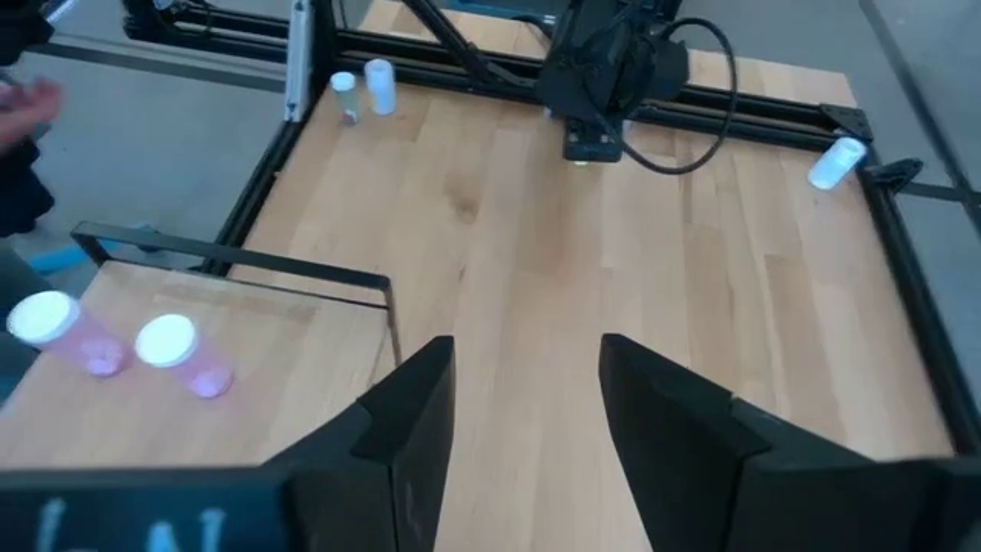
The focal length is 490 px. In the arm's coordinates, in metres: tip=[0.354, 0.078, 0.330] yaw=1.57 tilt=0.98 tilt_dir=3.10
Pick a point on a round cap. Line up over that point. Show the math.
Round cap: at (42, 316)
Going straight down, the gripper lands at: (480, 542)
Error right in the image ≈ -0.231 m
Error up in the image ≈ 0.075 m
Image right, in the arm's axes = (cos(yaw), sin(yaw)) = (cos(1.57), sin(1.57)) = (0.001, 1.000)
Image up, in the arm's axes = (-sin(yaw), cos(yaw)) = (-1.000, 0.001)
Move = error right * image right + error up * image up = -0.231 * (0.001, 1.000) + 0.075 * (-1.000, 0.001) = (-0.075, -0.231) m
Target = tip + move = (0.354, 0.078) + (-0.075, -0.231) = (0.279, -0.153) m
Length of the move = sqrt((-0.075)^2 + (-0.231)^2) = 0.243 m
Lined up to begin with (within 0.02 m)? 0.243 >= 0.02, so no
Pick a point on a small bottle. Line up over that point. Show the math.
Small bottle: at (172, 350)
Going straight down, the gripper lands at: (480, 542)
Error right in the image ≈ -0.161 m
Error up in the image ≈ 0.059 m
Image right, in the arm's axes = (cos(yaw), sin(yaw)) = (cos(1.57), sin(1.57)) = (0.001, 1.000)
Image up, in the arm's axes = (-sin(yaw), cos(yaw)) = (-1.000, 0.001)
Move = error right * image right + error up * image up = -0.161 * (0.001, 1.000) + 0.059 * (-1.000, 0.001) = (-0.059, -0.161) m
Target = tip + move = (0.354, 0.078) + (-0.059, -0.161) = (0.295, -0.083) m
Length of the move = sqrt((-0.059)^2 + (-0.161)^2) = 0.171 m
Lined up to begin with (within 0.02 m)? 0.171 >= 0.02, so no
